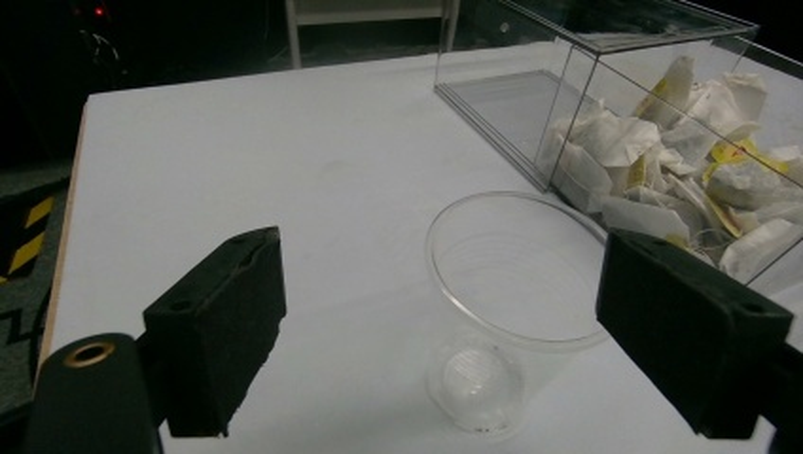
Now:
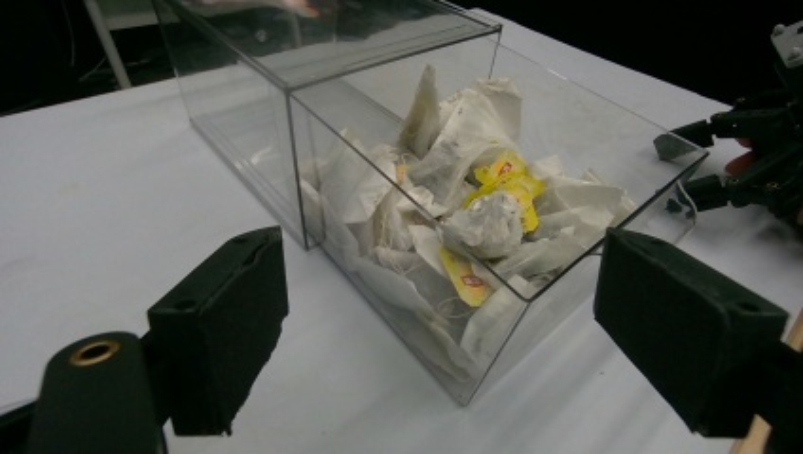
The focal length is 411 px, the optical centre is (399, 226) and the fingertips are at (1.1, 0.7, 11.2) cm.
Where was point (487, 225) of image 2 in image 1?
[756, 176]
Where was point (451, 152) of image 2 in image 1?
[704, 125]
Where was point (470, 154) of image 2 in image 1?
[724, 128]
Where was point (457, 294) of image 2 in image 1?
[720, 225]
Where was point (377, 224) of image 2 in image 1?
[636, 171]
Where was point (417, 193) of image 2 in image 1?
[669, 153]
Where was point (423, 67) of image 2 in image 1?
[674, 58]
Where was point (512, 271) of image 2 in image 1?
[769, 218]
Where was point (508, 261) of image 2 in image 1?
[763, 211]
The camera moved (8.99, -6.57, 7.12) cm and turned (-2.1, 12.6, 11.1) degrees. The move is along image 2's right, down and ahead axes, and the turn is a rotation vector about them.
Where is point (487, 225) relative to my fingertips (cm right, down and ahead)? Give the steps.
Same point in image 1: (756, 176)
Lens distortion: small
Without the rotation = (756, 176) rotated by (2.1, -12.6, -11.1) degrees = (609, 118)
Disparity in x = 609 - 487 = 122 px
Pixels from centre = 609 - 399 = 210 px
Depth = (focal length · move right - pixels from centre · move ahead) / disparity = (411 · 8.99 - 210 · 7.12) / 122 = (3694.89 - 1495.2) / 122 = 2199.69 / 122 = 18.0 cm
Right of the camera = (x - centre x) · depth / focal length = (487 - 399) · 18.0 / 411 = 3.9 cm
Down from the camera = (y - centre y) · depth / focal length = (225 - 226) · 18.0 / 411 = 0.0 cm
From the fingertips = (right, down, depth) - fingertips = (3.9, 0.0, 18.0) - (1.1, 0.7, 11.2) = (2.8, -0.7, 6.8) cm
Between the fingers? no
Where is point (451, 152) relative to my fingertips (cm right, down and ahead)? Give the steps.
Same point in image 1: (704, 125)
Lens distortion: small
Without the rotation = (704, 125) rotated by (2.1, -12.6, -11.1) degrees = (562, 79)
Disparity in x = 562 - 451 = 111 px
Pixels from centre = 562 - 399 = 163 px
Depth = (focal length · move right - pixels from centre · move ahead) / disparity = (411 · 8.99 - 163 · 7.12) / 111 = (3694.89 - 1160.56) / 111 = 2534.33 / 111 = 22.8 cm
Right of the camera = (x - centre x) · depth / focal length = (451 - 399) · 22.8 / 411 = 2.9 cm
Down from the camera = (y - centre y) · depth / focal length = (152 - 226) · 22.8 / 411 = -4.1 cm
From the fingertips = (right, down, depth) - fingertips = (2.9, -4.1, 22.8) - (1.1, 0.7, 11.2) = (1.8, -4.8, 11.6) cm
Between the fingers? no
